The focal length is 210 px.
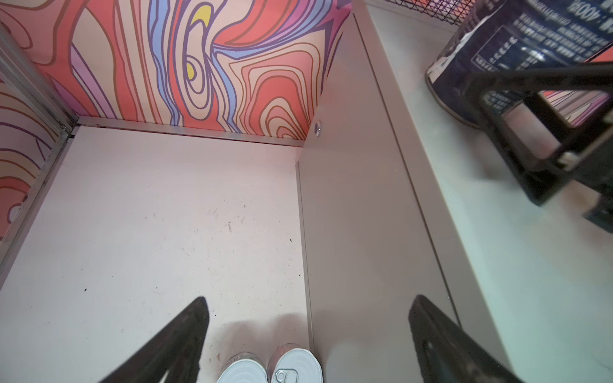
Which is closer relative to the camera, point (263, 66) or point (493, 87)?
point (493, 87)

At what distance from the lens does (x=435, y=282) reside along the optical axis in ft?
0.434

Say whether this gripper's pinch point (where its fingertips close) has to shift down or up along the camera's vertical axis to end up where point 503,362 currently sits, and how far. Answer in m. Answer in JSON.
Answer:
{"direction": "down", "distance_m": 0.023}

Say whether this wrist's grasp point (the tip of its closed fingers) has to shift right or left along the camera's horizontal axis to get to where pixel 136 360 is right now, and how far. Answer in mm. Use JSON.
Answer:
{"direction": "left", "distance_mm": 49}

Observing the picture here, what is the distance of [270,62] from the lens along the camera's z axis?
0.429 m

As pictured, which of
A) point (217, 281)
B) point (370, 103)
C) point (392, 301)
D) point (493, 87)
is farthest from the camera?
point (217, 281)

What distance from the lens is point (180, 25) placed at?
0.361m

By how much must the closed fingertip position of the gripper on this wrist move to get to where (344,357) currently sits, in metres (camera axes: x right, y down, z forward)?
(0.044, 0.139, 0.163)

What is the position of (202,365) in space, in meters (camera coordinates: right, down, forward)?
(-0.164, 0.255, 0.330)

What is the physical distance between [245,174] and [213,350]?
1.025 ft

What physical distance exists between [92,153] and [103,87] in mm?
126

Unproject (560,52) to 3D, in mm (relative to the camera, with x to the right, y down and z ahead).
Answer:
(141, -71, 119)

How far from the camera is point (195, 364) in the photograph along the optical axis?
0.277 feet

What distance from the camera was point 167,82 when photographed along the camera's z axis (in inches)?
17.18

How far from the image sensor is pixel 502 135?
0.130m

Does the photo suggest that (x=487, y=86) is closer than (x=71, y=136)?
Yes

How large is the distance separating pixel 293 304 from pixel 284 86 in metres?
0.419

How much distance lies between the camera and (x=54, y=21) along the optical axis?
0.336m

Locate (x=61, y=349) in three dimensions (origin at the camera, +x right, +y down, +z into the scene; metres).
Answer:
(-0.346, 0.210, 0.299)

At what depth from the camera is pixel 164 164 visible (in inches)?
18.02

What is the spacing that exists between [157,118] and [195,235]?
29.0 centimetres

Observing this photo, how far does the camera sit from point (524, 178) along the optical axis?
0.121 meters

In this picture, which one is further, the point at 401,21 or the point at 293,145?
the point at 293,145

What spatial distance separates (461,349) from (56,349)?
490 millimetres

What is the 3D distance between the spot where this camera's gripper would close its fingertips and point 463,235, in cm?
9.5

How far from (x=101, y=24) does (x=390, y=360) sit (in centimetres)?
57.7

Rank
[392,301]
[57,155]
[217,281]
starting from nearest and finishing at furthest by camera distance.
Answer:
[392,301] → [217,281] → [57,155]
